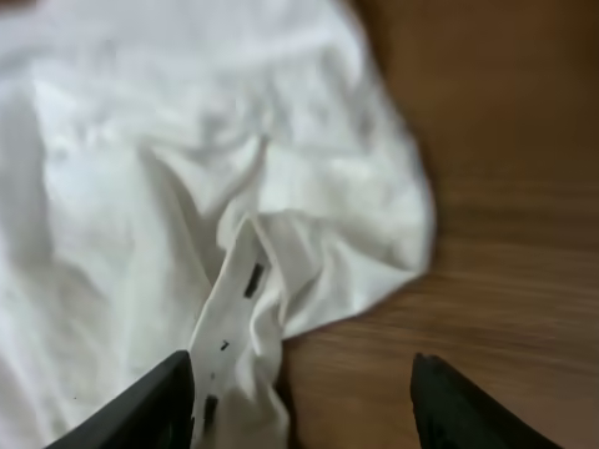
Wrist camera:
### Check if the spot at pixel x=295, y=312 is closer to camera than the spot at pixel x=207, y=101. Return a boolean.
true

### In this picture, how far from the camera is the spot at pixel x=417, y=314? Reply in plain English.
The camera is 16.2cm from the spot at pixel x=417, y=314.

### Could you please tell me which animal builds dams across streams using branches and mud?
The beaver

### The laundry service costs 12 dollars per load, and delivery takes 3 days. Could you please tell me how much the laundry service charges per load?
12 dollars per load

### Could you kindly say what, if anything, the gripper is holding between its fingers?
The gripper's fingers are apart and do not appear to be holding anything.

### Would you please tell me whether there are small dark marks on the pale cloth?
Yes, there are.

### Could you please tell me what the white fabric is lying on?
The white fabric is lying on a brown, wood-like surface.

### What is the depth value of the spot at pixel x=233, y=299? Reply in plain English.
The camera is 18.2cm from the spot at pixel x=233, y=299.

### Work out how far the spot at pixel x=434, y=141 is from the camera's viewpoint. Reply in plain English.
Approximately 16.8cm.

